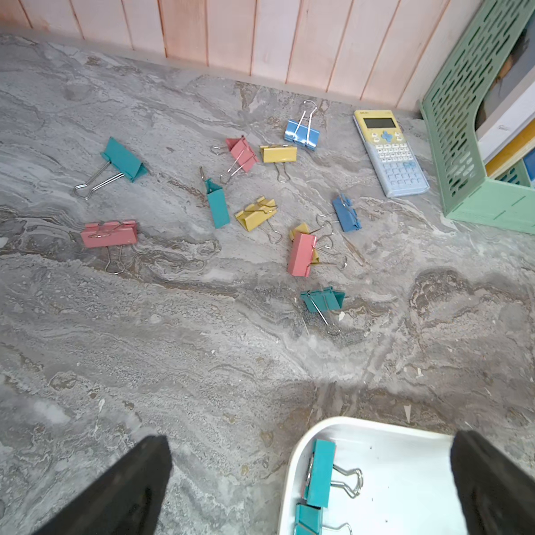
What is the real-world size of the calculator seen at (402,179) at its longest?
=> About 16 cm
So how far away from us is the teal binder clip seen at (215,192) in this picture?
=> About 34 cm
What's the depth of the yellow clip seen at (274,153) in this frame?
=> About 43 cm
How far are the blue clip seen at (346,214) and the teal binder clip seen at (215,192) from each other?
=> About 18 cm
